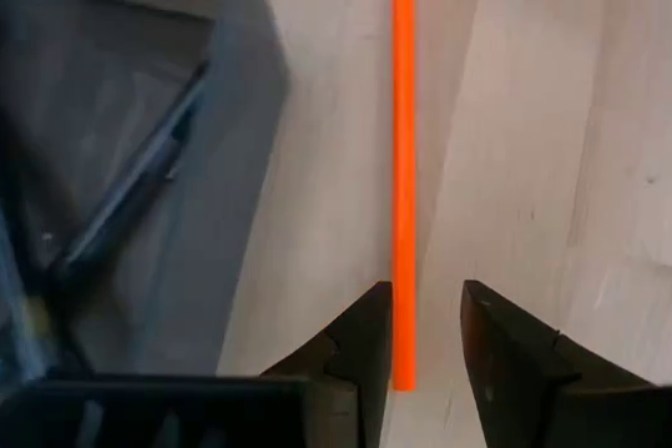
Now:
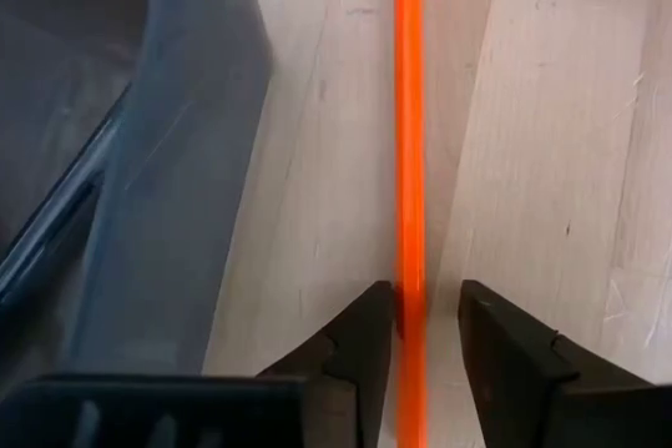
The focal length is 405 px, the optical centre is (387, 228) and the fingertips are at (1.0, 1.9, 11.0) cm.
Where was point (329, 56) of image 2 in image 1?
[340, 80]
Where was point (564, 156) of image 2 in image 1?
[528, 160]
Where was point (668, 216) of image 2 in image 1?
[615, 204]
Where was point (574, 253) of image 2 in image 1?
[537, 236]
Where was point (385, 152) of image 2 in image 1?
[384, 160]
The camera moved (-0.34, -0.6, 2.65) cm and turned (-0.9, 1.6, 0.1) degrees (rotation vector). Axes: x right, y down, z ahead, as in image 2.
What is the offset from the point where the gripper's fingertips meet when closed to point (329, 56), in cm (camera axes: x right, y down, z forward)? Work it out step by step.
In image 1: (340, 80)
Lens distortion: small
Without the rotation = (340, 80) rotated by (0.9, -1.6, -0.1) degrees = (328, 72)
Parallax in y = 72 - 56 = 16 px
Pixels from centre = 72 - 228 = -156 px
Depth = (focal length · move down - pixels from centre · move ahead) / parallax = (405 · (-0.6) - (-156) · 2.65) / 16 = (-243 - (-413.4)) / 16 = 170.4 / 16 = 10.7 cm
Right of the camera = (x - centre x) · depth / focal length = (329 - 387) · 10.7 / 405 = -1.5 cm
Down from the camera = (y - centre y) · depth / focal length = (56 - 228) · 10.7 / 405 = -4.5 cm
Offset = (right, down, depth) - fingertips = (-1.5, -4.5, 10.7) - (1.0, 1.9, 11.0) = (-2.5, -6.4, -0.3) cm
Between the fingers? no
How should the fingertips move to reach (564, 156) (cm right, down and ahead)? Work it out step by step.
In image 1: (528, 160)
Lens distortion: small
Without the rotation = (528, 160) rotated by (0.9, -1.6, -0.1) degrees = (516, 154)
Parallax in x = 516 - 564 = -48 px
Pixels from centre = 516 - 387 = 129 px
Depth = (focal length · move right - pixels from centre · move ahead) / parallax = (405 · (-0.34) - 129 · 2.65) / (-48) = (-137.7 - 341.85) / (-48) = -479.55 / (-48) = 10.0 cm
Right of the camera = (x - centre x) · depth / focal length = (564 - 387) · 10.0 / 405 = 4.4 cm
Down from the camera = (y - centre y) · depth / focal length = (156 - 228) · 10.0 / 405 = -1.8 cm
Offset = (right, down, depth) - fingertips = (4.4, -1.8, 10.0) - (1.0, 1.9, 11.0) = (3.4, -3.7, -1.0) cm
Between the fingers? no
